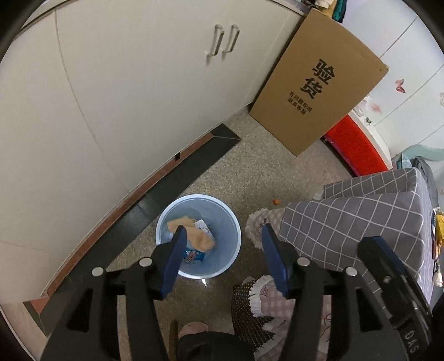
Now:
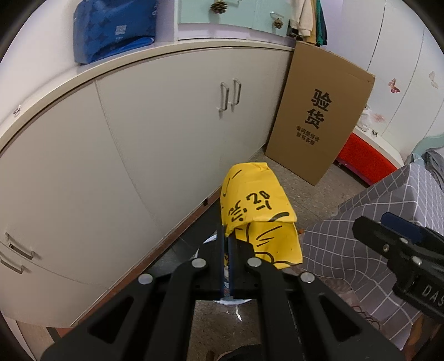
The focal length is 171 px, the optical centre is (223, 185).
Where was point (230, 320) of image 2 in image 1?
[194, 288]
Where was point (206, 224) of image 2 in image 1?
[176, 182]
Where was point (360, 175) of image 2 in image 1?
[345, 157]
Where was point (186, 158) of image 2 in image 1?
[159, 105]
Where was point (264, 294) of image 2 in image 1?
on the gripper
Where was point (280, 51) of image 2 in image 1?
[291, 12]
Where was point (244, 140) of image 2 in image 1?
[230, 94]
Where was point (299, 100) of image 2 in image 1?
[299, 66]
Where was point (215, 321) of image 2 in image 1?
[179, 289]
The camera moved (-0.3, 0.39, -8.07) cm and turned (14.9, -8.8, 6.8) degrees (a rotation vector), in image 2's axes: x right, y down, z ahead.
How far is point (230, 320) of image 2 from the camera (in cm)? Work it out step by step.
Match in image 1: (194, 288)
Lens distortion: too large to triangulate
Depth ≈ 57.4 cm
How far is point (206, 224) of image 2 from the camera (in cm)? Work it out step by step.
Match in image 1: (176, 182)
Lens distortion: small
Corrected for the turn = (176, 182) rotated by (-14.9, 8.8, -6.8) degrees = (205, 231)
Shift in y = 231 − 224 = 7 px, too small to triangulate
Depth ≈ 86.1 cm
